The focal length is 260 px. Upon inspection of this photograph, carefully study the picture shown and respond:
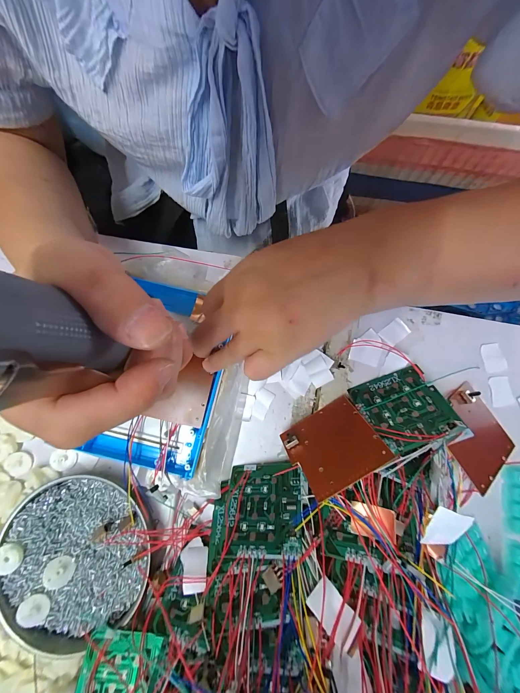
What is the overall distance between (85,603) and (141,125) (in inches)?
15.84

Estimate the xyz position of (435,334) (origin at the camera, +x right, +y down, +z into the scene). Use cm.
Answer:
(18.3, -1.3, 27.3)

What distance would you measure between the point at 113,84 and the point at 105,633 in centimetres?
41.6

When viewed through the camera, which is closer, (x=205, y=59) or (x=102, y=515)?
(x=205, y=59)

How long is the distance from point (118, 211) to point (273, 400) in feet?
1.105

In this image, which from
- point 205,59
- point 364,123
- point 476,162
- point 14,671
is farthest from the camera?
point 476,162

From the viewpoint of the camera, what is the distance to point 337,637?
0.158 meters

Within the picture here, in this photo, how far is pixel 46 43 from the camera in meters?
0.171

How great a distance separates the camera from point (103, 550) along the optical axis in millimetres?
248

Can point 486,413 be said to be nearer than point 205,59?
No

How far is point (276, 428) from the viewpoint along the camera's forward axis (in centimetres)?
27.0

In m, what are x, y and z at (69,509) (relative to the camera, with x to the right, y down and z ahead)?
(-0.182, 0.156, 0.250)

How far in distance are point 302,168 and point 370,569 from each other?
0.307 m

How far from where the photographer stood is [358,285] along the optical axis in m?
0.153

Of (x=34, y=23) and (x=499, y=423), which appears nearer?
(x=34, y=23)

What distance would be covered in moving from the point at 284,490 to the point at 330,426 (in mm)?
70

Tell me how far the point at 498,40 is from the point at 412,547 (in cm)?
31.7

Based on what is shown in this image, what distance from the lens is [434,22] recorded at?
14.5cm

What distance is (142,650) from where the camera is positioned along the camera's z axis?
20.5 centimetres

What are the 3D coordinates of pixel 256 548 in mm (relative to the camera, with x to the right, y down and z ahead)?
(-2, 157, 203)

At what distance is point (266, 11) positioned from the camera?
14.0 centimetres

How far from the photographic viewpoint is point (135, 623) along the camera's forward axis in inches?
8.55

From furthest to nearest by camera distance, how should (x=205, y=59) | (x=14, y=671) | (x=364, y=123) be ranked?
1. (x=14, y=671)
2. (x=364, y=123)
3. (x=205, y=59)
